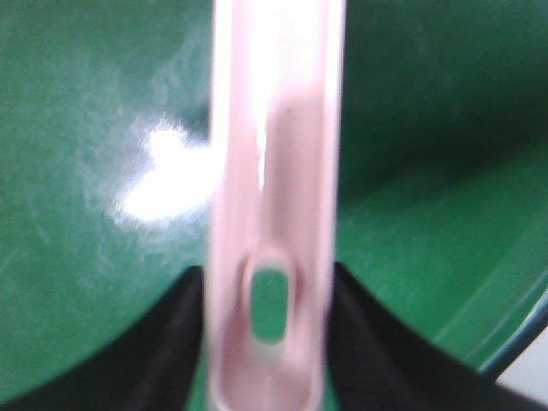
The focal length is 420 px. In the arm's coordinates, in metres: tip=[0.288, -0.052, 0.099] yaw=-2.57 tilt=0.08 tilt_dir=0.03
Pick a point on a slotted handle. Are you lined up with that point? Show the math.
Slotted handle: at (274, 213)
Going straight down, the gripper lands at: (264, 292)
Error right in the picture ≈ 0.001 m
Error up in the picture ≈ 0.021 m
Picture right, in the arm's axes = (cos(yaw), sin(yaw)) = (cos(-2.57), sin(-2.57)) = (-0.841, -0.541)
Picture up, in the arm's axes = (-sin(yaw), cos(yaw)) = (0.541, -0.841)
Move = error right · picture right + error up · picture up = 0.001 · (-0.841, -0.541) + 0.021 · (0.541, -0.841) = (0.011, -0.018) m
Goal = tip + move = (0.288, -0.052) + (0.011, -0.018) = (0.299, -0.070) m
Distance to move = √(0.011² + (-0.018)²) = 0.021 m
Lined up (within 0.02 m)? 0.021 ≥ 0.02, so no
